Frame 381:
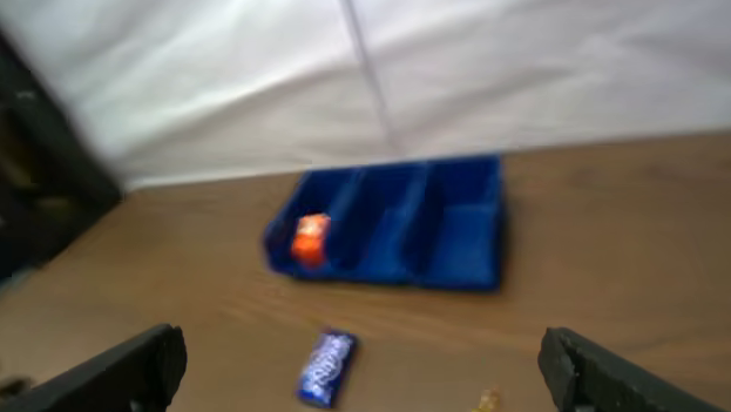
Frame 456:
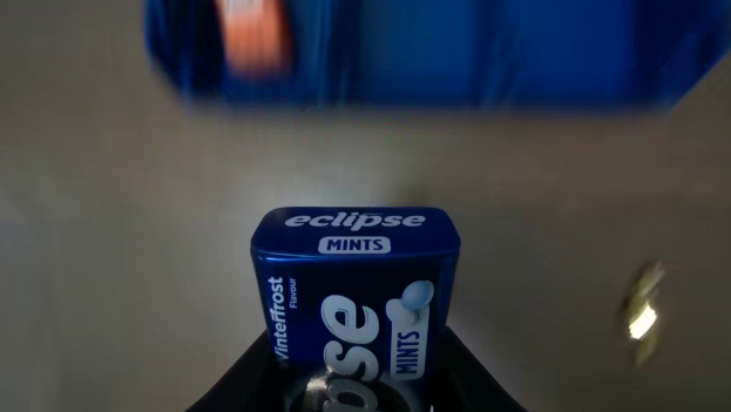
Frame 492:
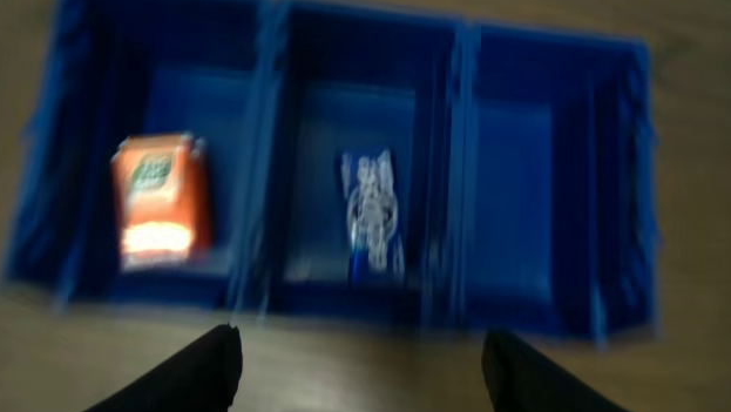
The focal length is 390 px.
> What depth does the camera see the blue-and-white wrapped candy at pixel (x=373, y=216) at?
Estimated at 9.2 inches.
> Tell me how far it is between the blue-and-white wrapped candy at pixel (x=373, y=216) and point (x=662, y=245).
approx 8.6 inches
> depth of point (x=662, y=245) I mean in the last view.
The depth is 11.0 inches.
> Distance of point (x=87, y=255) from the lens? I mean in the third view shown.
Close to 7.7 inches.
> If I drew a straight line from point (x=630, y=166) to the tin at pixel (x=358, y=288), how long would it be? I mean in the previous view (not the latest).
The distance is about 10.6 inches.
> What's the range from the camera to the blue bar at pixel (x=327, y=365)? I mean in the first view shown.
Roughly 15.3 inches.
